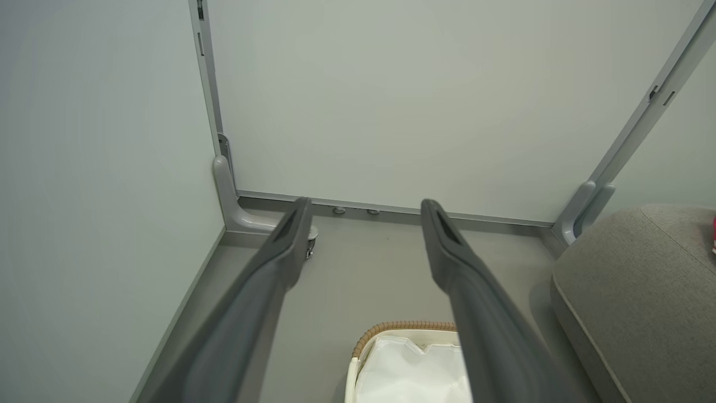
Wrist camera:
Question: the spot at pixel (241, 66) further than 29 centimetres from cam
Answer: Yes.

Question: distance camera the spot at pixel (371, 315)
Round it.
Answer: 58 centimetres.

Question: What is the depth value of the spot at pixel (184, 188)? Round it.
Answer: 42 centimetres.

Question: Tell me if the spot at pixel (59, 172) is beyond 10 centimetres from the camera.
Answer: Yes.

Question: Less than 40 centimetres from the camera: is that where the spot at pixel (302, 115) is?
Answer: No.

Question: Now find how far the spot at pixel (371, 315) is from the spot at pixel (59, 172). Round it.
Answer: 54 centimetres.

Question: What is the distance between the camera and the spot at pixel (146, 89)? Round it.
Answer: 31 centimetres.

